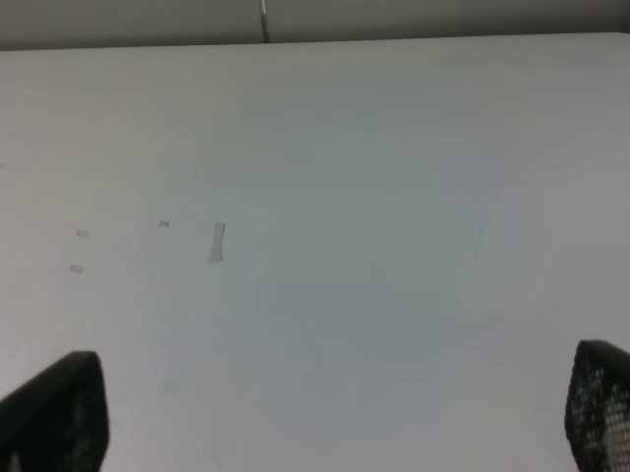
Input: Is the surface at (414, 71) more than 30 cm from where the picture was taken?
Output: Yes.
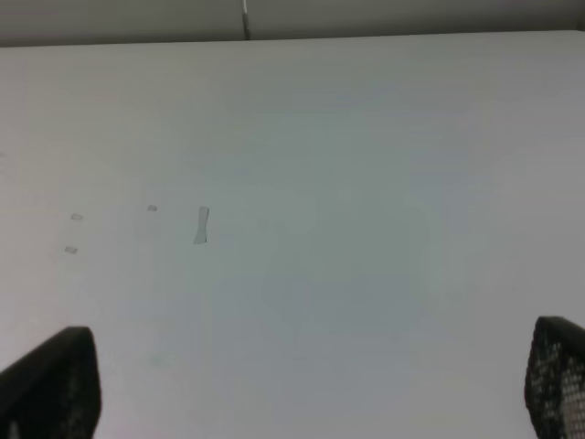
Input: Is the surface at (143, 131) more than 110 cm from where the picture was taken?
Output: No.
